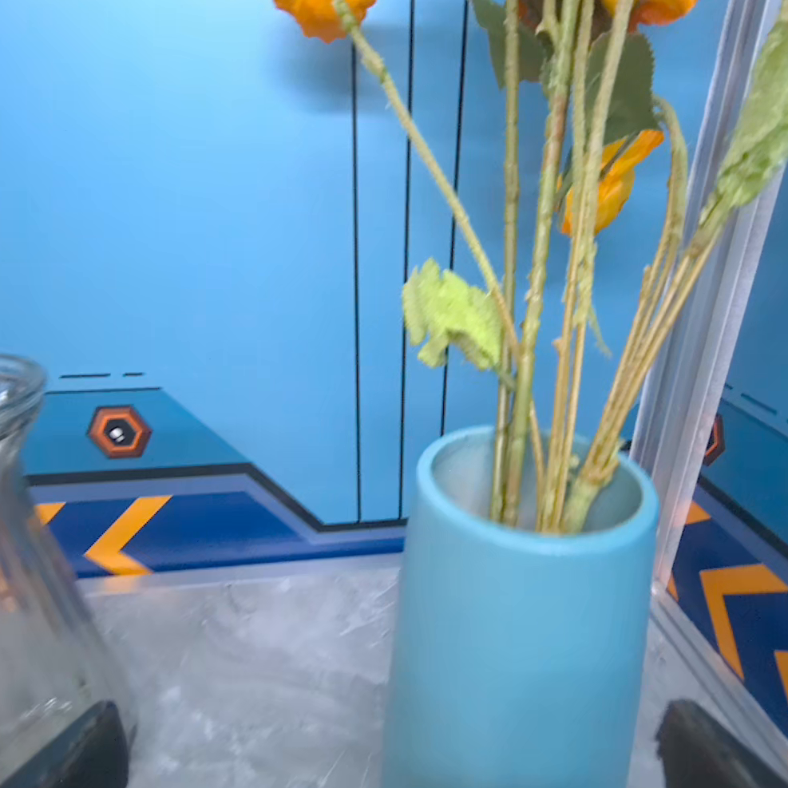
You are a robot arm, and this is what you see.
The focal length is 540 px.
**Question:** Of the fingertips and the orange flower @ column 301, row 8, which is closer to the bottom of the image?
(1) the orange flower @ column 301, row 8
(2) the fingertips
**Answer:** 2

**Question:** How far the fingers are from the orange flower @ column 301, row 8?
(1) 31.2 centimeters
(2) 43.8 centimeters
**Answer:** 1

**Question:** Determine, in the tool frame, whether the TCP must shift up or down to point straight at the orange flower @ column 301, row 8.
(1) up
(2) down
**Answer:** 1

